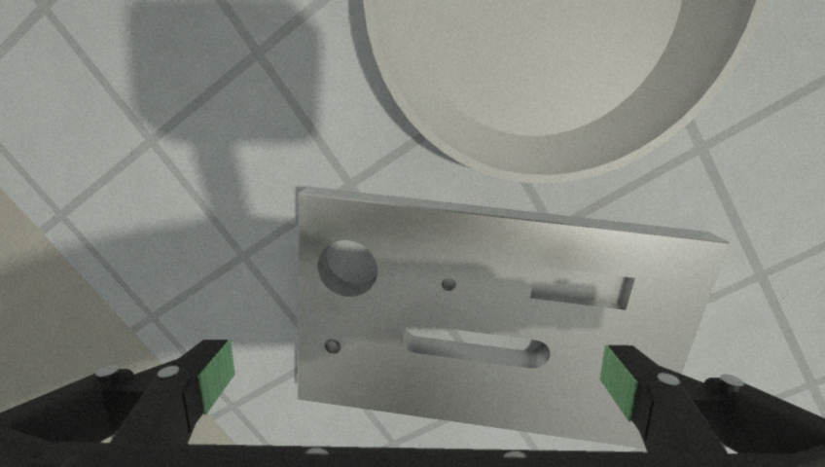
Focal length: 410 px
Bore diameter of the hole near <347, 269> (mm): 24mm
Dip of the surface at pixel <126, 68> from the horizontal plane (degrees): 0 degrees
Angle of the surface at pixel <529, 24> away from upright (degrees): 90 degrees
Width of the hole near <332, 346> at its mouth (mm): 7mm
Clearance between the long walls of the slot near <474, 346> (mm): 13mm
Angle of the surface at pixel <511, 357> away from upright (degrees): 0 degrees
